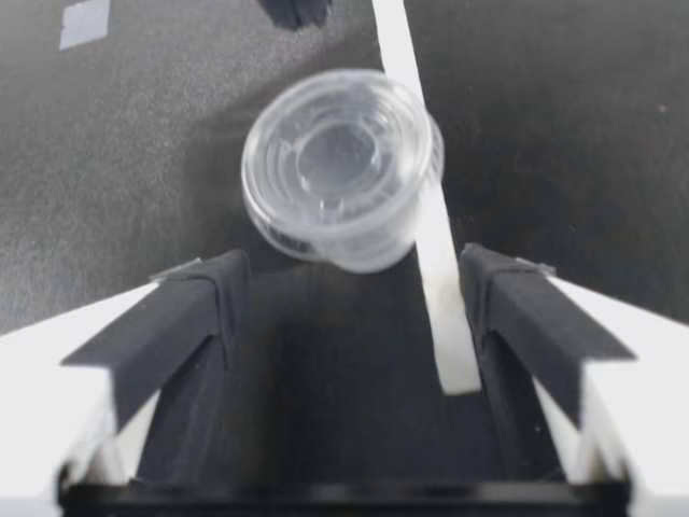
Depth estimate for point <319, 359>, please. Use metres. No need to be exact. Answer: 0.17 m
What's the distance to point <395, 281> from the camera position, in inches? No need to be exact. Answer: 7 in
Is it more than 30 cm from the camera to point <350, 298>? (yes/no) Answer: no
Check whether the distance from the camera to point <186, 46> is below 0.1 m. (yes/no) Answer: no
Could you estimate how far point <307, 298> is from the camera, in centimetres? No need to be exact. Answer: 17 cm
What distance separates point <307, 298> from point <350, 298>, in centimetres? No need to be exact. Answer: 1 cm
